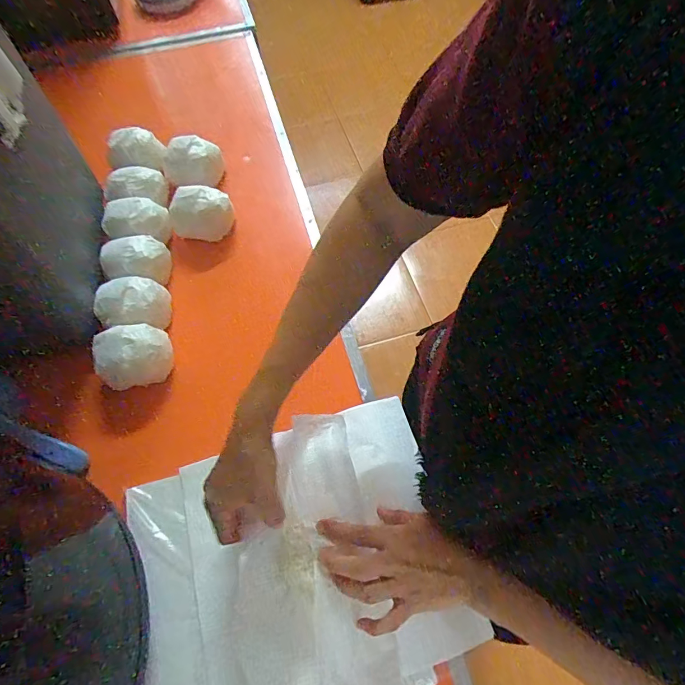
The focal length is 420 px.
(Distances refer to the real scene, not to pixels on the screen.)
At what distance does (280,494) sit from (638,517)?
28.8 cm

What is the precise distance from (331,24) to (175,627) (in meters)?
0.71

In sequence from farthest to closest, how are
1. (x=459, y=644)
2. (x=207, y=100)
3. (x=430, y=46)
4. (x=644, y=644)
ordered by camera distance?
(x=207, y=100), (x=430, y=46), (x=459, y=644), (x=644, y=644)

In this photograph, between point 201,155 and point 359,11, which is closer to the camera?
point 359,11

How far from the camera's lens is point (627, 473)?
0.32 meters

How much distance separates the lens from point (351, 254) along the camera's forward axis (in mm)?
380

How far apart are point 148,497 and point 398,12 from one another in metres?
0.67

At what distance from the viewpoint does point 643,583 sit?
0.28 m

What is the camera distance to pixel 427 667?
380 millimetres

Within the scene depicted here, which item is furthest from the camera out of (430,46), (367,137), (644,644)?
(367,137)

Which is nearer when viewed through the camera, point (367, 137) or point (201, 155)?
point (201, 155)

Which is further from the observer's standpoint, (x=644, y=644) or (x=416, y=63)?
(x=416, y=63)

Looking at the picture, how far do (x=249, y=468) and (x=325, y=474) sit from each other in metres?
0.08

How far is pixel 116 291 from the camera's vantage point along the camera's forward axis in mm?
530

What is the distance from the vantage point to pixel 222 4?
93.9 cm

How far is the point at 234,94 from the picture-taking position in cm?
109.7

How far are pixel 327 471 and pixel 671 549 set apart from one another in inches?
11.13

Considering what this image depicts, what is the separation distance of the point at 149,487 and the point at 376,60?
2.130 ft

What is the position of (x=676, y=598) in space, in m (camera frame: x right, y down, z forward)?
(0.213, 0.163, 0.270)

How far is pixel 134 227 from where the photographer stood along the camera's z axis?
58.6 centimetres

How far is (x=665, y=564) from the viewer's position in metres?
0.28

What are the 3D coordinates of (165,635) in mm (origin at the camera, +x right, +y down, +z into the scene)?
(-171, 283, 408)

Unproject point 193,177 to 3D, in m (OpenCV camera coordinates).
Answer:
(-0.234, -0.259, 0.664)
